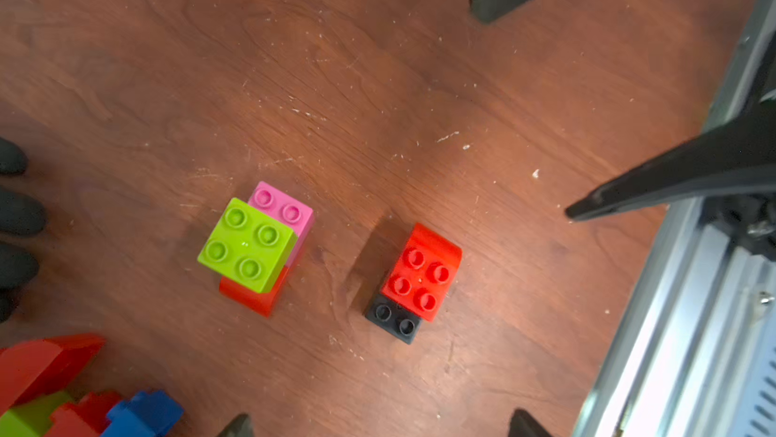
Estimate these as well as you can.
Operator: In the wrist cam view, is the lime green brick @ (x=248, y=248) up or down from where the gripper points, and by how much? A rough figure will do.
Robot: Up: 0.02 meters.
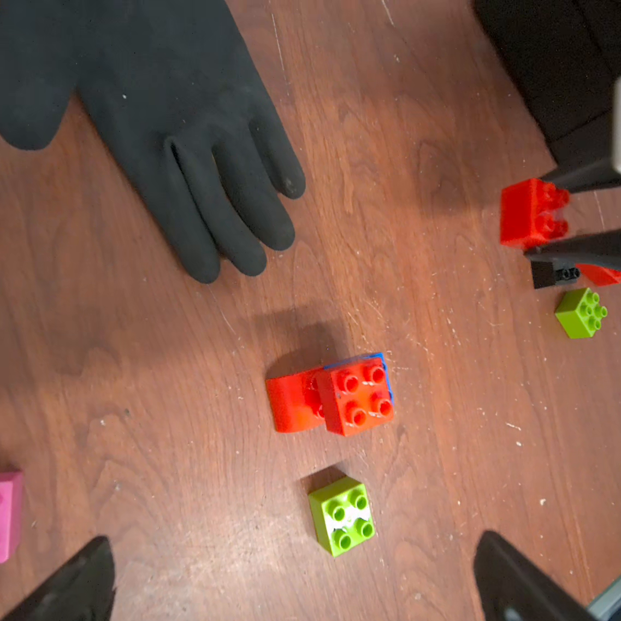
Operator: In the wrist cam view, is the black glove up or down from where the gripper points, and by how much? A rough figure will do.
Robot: Up: 0.12 meters.
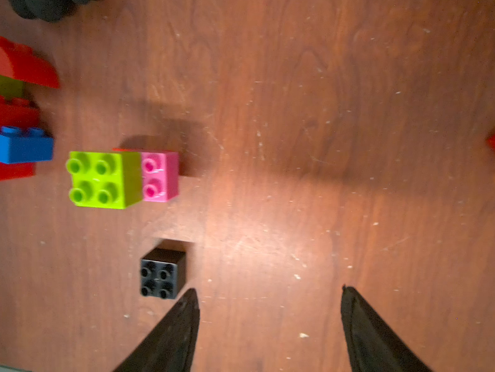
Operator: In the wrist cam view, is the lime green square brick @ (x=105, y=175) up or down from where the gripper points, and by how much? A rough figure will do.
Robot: Up: 0.03 meters.
